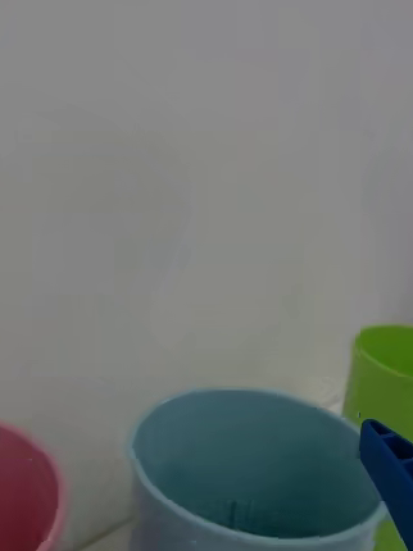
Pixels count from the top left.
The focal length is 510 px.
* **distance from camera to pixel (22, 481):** 0.31 metres
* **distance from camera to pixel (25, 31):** 0.33 metres
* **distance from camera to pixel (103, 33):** 0.37 metres
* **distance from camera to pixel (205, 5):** 0.43 metres
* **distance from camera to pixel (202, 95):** 0.44 metres
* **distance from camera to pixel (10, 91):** 0.33 metres
